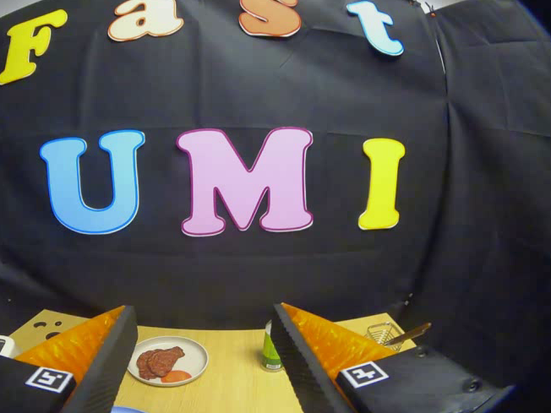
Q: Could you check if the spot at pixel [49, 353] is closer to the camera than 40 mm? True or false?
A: False
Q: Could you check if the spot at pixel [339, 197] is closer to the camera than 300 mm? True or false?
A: False
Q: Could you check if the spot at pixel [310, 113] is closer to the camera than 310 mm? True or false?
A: False
